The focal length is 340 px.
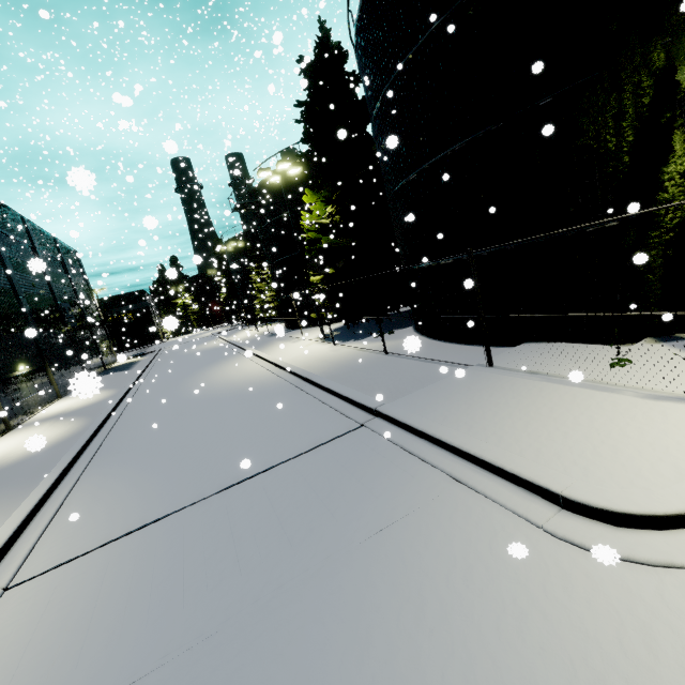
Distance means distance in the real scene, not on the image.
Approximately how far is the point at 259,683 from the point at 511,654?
2226mm

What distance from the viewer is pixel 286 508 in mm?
5543

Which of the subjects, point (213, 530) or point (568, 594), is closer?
point (568, 594)

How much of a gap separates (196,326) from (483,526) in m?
79.2

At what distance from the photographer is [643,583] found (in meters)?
3.12

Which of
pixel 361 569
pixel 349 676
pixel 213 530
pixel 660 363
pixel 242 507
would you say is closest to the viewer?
pixel 349 676

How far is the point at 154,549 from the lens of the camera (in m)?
5.38

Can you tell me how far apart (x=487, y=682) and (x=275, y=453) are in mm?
5576

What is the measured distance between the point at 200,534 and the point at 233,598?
167 centimetres

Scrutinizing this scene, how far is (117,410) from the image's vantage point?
15969 millimetres

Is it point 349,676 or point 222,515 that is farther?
point 222,515

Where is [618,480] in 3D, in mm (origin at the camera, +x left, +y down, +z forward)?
(-3241, 1617, 4027)

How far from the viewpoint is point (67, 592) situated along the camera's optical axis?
4.93m

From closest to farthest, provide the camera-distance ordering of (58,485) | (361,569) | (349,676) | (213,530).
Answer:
(349,676) < (361,569) < (213,530) < (58,485)

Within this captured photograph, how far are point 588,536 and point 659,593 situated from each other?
661 mm

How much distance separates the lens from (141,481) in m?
7.97

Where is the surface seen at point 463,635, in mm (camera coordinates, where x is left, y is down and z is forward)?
(-1089, 2624, 3070)

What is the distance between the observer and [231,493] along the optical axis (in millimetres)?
6426

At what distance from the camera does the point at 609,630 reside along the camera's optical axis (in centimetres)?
283

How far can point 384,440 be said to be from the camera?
22.7 ft

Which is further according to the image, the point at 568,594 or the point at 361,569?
the point at 361,569

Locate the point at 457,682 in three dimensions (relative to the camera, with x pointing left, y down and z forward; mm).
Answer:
(-923, 2725, 2746)

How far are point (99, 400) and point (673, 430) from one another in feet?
84.8
